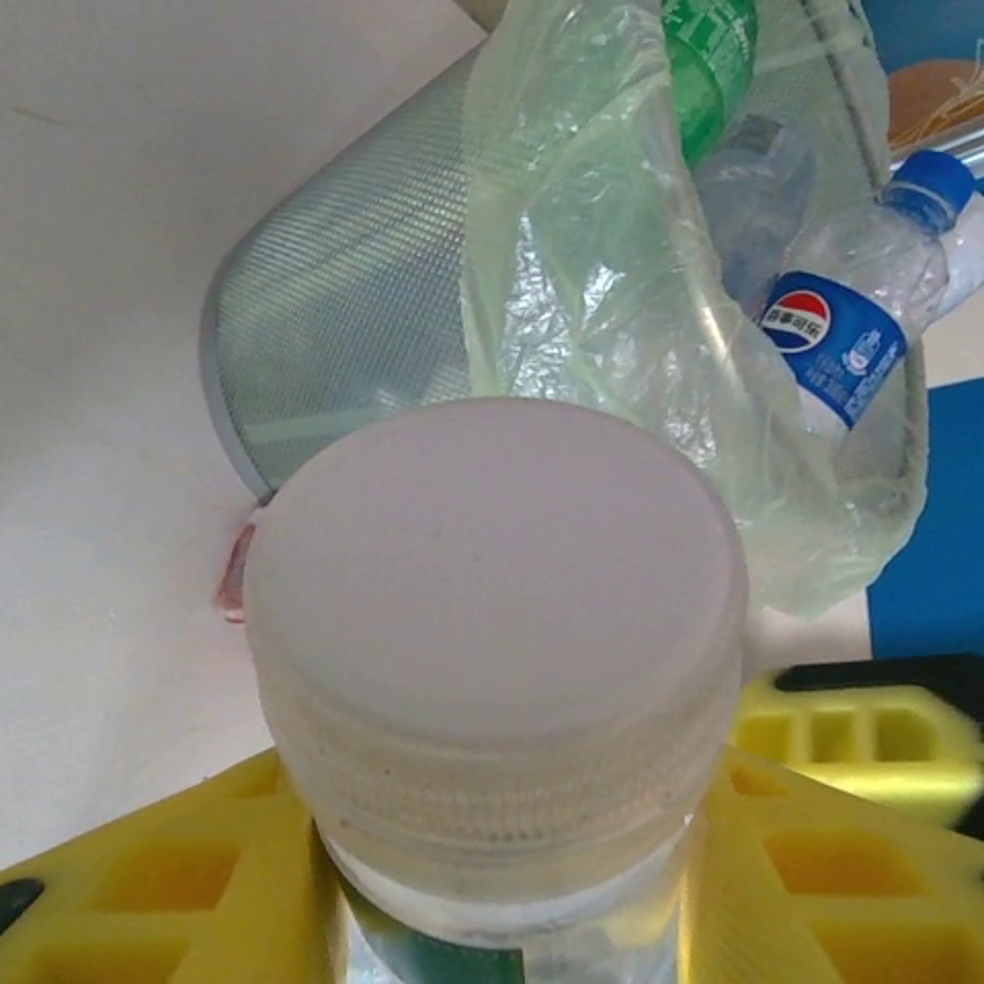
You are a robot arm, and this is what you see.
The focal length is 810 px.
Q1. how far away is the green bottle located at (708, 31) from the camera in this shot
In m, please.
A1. Somewhere near 0.274m.

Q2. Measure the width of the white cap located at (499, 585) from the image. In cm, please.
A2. It's about 3.5cm across.

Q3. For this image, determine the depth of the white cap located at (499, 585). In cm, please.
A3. About 5.9cm from the camera.

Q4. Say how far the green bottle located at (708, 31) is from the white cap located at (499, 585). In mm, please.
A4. It comes to 280mm.

